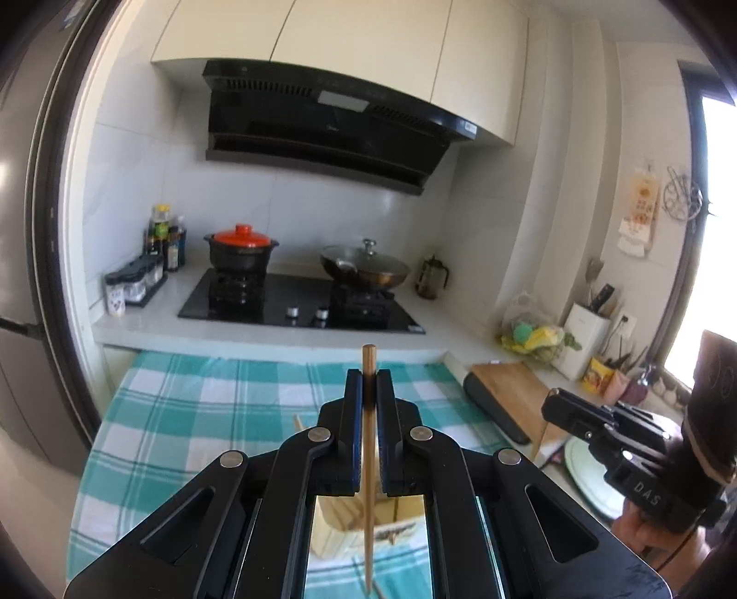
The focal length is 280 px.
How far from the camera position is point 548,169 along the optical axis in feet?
2.576

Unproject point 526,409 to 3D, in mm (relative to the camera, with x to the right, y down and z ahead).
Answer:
(383, 250, 571)

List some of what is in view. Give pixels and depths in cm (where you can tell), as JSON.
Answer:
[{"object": "teal checked tablecloth", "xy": [184, 415], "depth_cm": 44.0}, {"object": "cream utensil holder", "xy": [339, 525]}, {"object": "hob", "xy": [300, 304]}, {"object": "red-lidded pot", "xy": [241, 251], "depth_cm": 76.5}, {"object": "wok", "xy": [364, 270], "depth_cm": 84.2}, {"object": "wooden chopstick", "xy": [367, 466]}]

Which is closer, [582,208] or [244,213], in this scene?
[582,208]

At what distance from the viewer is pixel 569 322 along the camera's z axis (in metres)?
0.819

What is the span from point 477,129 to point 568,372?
0.918m

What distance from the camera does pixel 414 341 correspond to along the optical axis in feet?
2.761

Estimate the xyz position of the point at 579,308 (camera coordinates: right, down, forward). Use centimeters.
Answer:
(73.6, 1.0, 78.4)

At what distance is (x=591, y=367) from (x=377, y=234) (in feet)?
3.371

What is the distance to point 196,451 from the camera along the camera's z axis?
0.379 meters

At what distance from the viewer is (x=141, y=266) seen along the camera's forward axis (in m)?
0.653

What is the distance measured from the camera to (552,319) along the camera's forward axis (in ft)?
2.797

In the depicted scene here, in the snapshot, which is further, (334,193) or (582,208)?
(334,193)

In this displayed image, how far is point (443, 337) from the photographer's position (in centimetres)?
91.2

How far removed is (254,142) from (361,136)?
384 mm

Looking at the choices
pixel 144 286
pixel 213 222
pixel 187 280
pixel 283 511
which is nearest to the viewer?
pixel 283 511

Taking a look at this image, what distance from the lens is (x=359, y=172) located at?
100.8cm

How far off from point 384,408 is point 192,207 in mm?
1171
